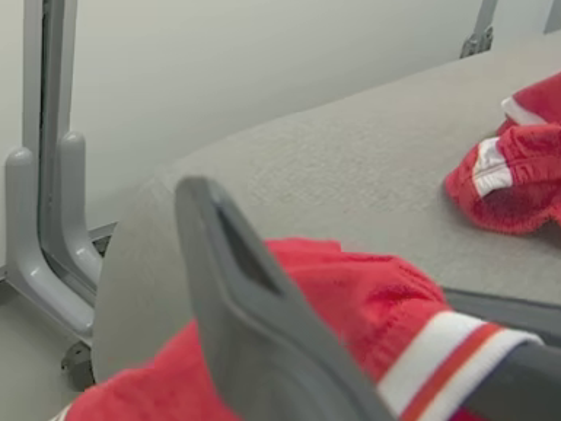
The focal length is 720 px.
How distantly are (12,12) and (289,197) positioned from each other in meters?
0.37

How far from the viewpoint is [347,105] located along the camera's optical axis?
0.77 metres

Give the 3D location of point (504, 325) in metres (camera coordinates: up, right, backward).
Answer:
(-0.024, 0.046, -0.175)

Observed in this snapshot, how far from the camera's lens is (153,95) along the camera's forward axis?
94.7 centimetres

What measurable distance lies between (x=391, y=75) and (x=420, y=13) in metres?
0.12

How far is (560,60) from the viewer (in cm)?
97.4

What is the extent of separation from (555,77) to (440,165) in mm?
106

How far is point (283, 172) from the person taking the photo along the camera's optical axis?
0.61 m

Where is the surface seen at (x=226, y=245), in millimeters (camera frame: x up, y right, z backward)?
(-4, -6, -87)

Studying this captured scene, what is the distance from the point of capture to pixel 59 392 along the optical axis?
81.3cm

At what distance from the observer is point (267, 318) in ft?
0.25

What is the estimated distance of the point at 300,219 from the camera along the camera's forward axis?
1.808 ft

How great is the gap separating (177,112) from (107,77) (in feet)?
0.51

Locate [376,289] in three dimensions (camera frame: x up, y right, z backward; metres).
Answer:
(-0.017, 0.020, -0.174)

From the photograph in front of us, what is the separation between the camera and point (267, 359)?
0.07m

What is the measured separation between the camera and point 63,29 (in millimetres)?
773
